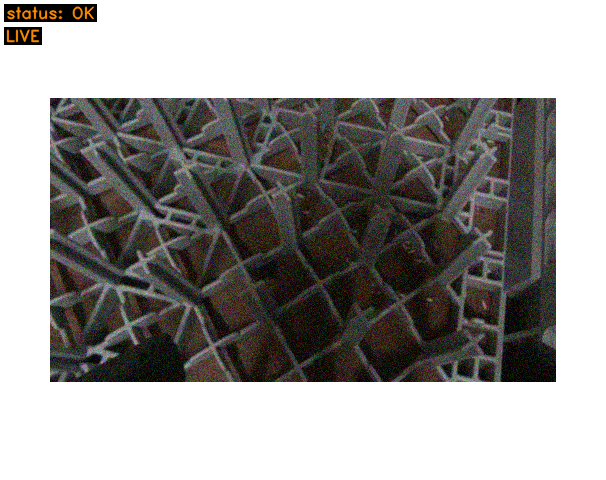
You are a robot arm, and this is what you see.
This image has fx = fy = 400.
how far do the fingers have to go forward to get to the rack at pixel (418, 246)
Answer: 17.3 cm
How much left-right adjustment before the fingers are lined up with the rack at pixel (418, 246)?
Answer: right 5.1 cm
